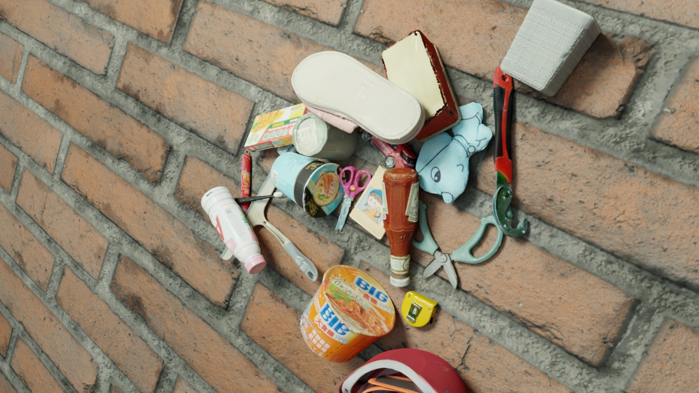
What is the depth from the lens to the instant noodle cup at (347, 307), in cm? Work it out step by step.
Edges: (370, 275), (325, 359)
Physical size parallel to the image plane: about 16.9 cm
Size in the image = sqrt((370 - 325)^2 + (359 - 275)^2) = 95 px
Focal length: about 500 px
Distance from the camera = focal length * physical size / size in the image = 500 * 16.9 / 95 = 88.9 cm
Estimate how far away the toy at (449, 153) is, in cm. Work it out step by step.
Edges: (476, 102), (429, 193)
Physical size parallel to the image plane: about 17.0 cm
Size in the image = sqrt((476 - 429)^2 + (193 - 102)^2) = 102 px
Distance from the camera = focal length * physical size / size in the image = 500 * 17.0 / 102 = 83.3 cm
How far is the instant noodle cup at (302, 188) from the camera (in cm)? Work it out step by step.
Edges: (272, 183), (340, 184)
Physical size parallel to the image plane: about 13.2 cm
Size in the image = sqrt((340 - 272)^2 + (184 - 183)^2) = 68 px
Distance from the camera = focal length * physical size / size in the image = 500 * 13.2 / 68 = 97.1 cm
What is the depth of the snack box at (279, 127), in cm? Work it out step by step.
Edges: (244, 146), (304, 105)
Physical size parallel to the image plane: about 14.6 cm
Size in the image = sqrt((304 - 244)^2 + (146 - 105)^2) = 73 px
Distance from the camera = focal length * physical size / size in the image = 500 * 14.6 / 73 = 100.0 cm
